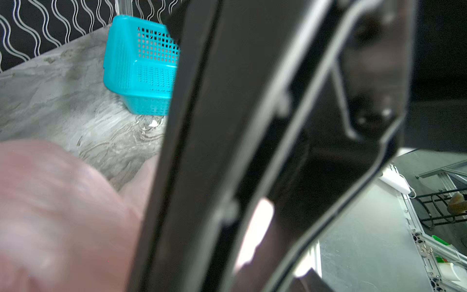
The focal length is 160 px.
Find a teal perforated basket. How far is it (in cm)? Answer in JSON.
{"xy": [141, 56], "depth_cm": 49.1}
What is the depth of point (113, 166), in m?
0.329
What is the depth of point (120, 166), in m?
0.334
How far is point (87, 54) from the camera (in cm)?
44.0
